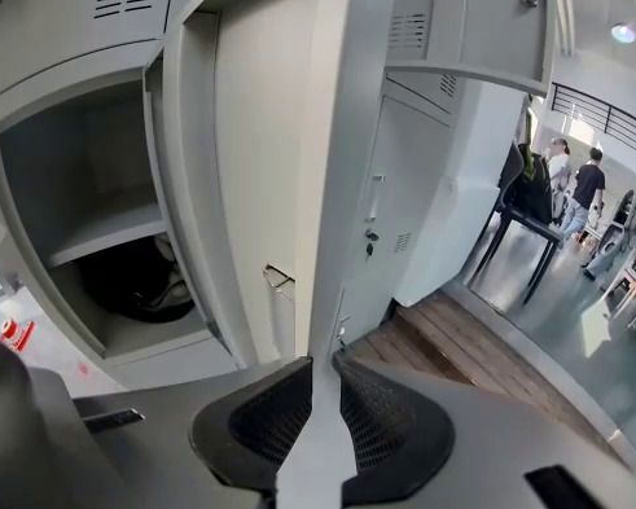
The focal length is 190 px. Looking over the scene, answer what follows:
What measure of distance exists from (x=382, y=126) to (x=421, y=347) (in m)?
0.852

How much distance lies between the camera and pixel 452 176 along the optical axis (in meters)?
0.459

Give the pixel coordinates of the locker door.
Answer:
[354,122]

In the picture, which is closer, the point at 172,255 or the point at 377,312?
the point at 172,255

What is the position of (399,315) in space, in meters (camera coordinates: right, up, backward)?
(0.373, -0.281, -0.829)

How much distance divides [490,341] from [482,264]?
456 mm

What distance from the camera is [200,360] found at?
15.08 inches

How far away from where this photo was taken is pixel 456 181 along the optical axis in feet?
1.483

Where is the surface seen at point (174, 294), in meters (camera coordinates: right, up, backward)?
(-0.325, -0.088, -0.386)

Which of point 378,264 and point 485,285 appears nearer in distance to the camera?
point 378,264

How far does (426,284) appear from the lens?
27.45 inches

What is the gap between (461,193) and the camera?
18.31 inches

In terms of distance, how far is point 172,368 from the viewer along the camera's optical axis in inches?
13.78

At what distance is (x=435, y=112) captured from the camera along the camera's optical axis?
0.342 meters

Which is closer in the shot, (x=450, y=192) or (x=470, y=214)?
(x=450, y=192)

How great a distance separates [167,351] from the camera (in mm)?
325

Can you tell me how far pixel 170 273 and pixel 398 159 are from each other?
593 mm

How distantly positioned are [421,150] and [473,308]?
85.4 cm
